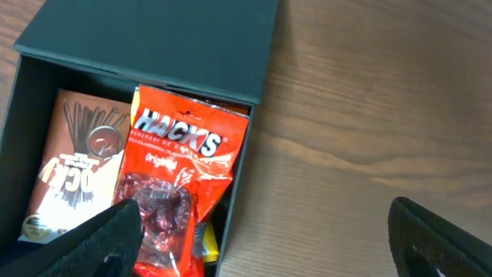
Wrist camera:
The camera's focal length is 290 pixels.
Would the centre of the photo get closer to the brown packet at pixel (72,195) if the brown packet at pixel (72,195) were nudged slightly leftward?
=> no
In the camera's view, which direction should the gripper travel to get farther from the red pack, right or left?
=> right
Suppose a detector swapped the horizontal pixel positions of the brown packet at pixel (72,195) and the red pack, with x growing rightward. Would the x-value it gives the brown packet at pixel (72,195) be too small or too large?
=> too large
